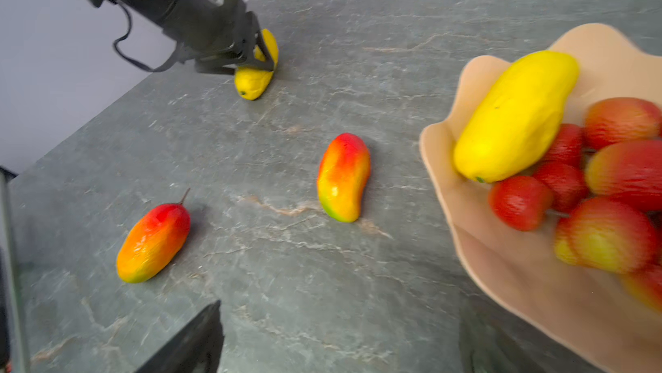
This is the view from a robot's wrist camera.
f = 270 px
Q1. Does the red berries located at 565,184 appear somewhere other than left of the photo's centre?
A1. Yes.

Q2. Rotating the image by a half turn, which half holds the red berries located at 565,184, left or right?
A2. Left.

